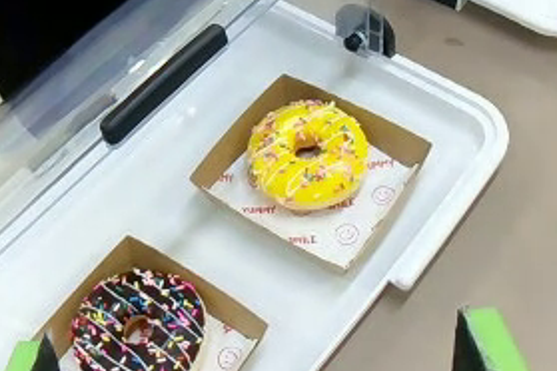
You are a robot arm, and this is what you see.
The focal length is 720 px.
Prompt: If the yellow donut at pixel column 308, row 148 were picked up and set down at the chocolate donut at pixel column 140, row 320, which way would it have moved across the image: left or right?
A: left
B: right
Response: A

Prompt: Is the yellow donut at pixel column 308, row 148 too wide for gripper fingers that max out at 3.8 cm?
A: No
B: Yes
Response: B

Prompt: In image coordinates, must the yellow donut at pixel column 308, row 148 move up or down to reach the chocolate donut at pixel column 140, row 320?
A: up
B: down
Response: B

